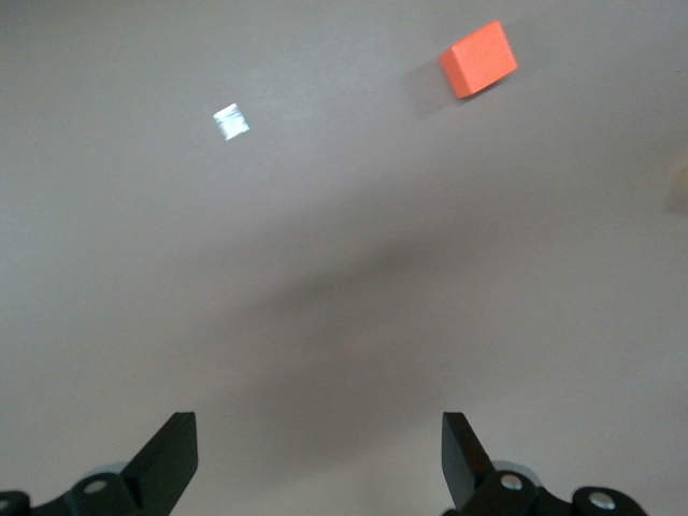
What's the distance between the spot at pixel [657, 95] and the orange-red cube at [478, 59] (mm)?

221 mm

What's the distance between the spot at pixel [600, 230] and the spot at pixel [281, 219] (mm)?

378 mm

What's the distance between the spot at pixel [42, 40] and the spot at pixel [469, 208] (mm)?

476 mm

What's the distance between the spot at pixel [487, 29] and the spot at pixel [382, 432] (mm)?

481 mm

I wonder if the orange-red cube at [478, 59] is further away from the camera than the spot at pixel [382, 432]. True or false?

false

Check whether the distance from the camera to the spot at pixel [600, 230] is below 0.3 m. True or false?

false

